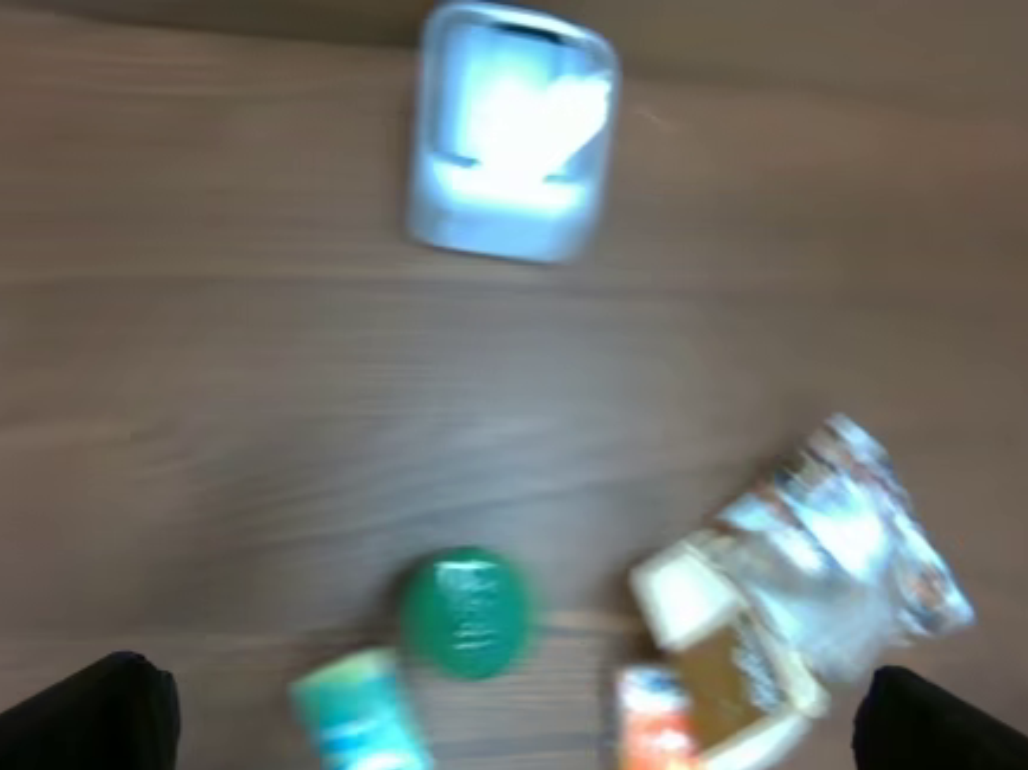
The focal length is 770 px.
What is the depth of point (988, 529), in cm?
54.2
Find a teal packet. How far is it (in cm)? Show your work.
Pixel: (349, 695)
Opposite edges: (315, 743), (408, 709)
Size in pixels = √((408 - 315)² + (743 - 709)²) = 99 px
Actual size ≈ 5.2 cm
Distance = focal length × actual size / size in pixels = 770 × 5.2 / 99 = 40.4 cm
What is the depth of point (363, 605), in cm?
45.2
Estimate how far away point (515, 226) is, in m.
0.465
